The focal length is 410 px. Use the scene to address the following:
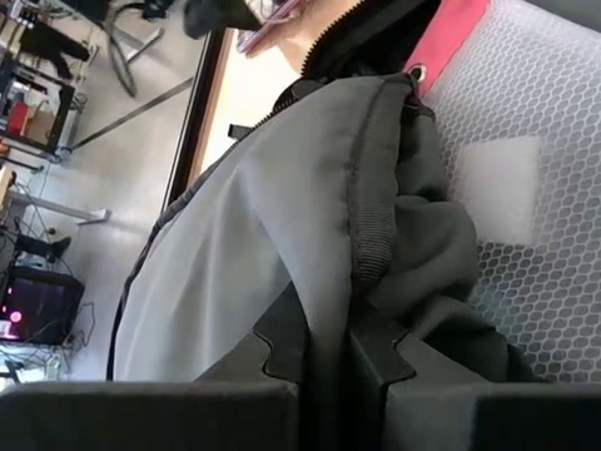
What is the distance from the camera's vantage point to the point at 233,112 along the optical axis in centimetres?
52.5

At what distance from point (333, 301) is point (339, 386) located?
17 mm

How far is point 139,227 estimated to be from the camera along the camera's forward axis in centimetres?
276.6

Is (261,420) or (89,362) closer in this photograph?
(261,420)

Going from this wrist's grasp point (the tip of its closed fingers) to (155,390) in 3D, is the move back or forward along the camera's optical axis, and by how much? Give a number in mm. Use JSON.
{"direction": "back", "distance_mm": 76}

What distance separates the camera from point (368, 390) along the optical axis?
0.067 metres

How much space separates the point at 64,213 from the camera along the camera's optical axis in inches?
129.43

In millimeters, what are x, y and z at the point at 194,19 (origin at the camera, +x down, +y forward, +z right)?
(-218, 423, -112)

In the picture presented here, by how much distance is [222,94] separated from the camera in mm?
560

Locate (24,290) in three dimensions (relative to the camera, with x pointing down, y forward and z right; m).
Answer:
(0.470, 2.826, -2.011)

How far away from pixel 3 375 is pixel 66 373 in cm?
99.3

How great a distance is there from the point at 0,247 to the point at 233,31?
3090mm

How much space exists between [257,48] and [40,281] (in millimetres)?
3093

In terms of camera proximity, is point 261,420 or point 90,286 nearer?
point 261,420

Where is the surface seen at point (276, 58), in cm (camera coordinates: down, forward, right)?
(-20.3, 49.2, -3.0)

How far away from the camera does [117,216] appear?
3064 mm

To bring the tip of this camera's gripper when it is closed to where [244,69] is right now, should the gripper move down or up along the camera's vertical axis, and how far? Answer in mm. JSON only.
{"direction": "up", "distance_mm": 227}

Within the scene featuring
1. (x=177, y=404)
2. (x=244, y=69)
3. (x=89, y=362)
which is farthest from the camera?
(x=89, y=362)

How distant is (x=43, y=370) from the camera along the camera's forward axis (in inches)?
127.51

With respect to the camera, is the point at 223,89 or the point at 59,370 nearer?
the point at 223,89

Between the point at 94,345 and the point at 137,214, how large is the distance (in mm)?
946

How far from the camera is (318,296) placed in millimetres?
84

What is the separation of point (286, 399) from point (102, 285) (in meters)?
3.251

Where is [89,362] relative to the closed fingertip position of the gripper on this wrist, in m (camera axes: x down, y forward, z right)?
(0.925, 2.587, -1.459)

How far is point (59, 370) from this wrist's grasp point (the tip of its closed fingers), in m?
3.617

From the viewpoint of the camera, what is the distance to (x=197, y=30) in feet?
1.452

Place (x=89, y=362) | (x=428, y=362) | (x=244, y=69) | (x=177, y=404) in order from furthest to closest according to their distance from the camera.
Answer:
(x=89, y=362) → (x=244, y=69) → (x=428, y=362) → (x=177, y=404)
